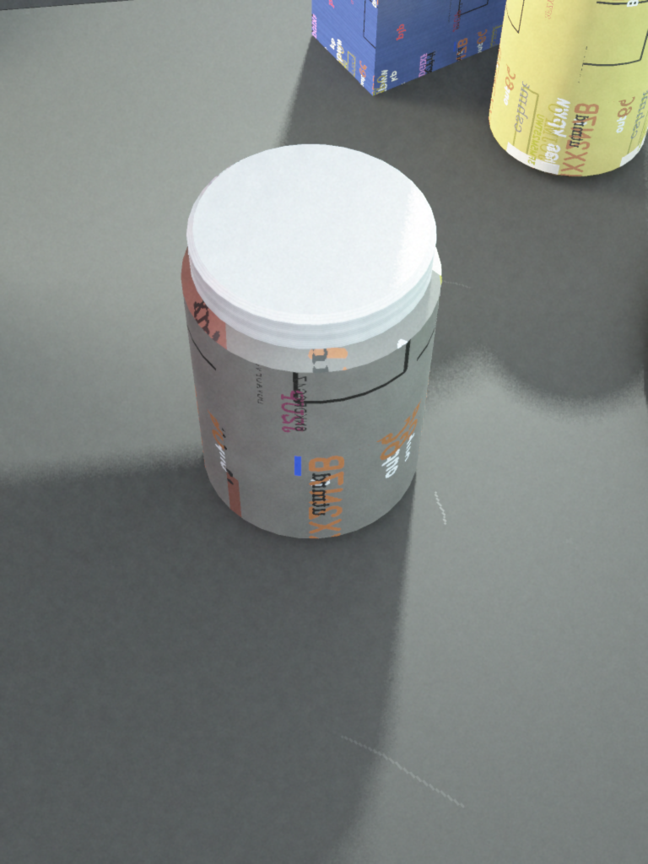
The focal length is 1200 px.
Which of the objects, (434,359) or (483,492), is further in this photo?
(434,359)

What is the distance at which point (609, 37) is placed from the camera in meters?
0.479

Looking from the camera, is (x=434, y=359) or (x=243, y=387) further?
(x=434, y=359)

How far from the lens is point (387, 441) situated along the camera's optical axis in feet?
1.297

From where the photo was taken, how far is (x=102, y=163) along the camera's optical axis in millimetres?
550

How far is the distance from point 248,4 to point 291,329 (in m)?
0.341

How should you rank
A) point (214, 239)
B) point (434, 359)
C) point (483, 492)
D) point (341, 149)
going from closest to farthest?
point (214, 239) < point (341, 149) < point (483, 492) < point (434, 359)

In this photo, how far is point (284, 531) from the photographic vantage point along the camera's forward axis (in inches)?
16.81

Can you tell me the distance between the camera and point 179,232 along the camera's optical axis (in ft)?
1.722

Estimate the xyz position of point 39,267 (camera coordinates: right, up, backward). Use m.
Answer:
(-0.122, 0.071, -0.512)

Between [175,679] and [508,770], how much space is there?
0.114 m

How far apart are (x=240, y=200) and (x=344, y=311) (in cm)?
5.4

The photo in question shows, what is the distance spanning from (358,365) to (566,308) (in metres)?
0.178

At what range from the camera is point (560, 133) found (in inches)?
20.54

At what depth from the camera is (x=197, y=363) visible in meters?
0.383

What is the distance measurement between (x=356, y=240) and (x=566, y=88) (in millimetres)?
195

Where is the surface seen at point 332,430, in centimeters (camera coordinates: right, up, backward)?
(0.3, 0.0, -37.6)

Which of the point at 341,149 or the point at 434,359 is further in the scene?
the point at 434,359

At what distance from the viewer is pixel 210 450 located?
0.419m

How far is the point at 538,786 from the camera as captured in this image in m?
0.384

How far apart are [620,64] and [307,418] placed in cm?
22.9

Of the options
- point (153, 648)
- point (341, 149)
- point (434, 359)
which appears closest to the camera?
point (341, 149)

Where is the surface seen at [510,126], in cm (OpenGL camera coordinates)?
(8.4, 13.7, -53.6)
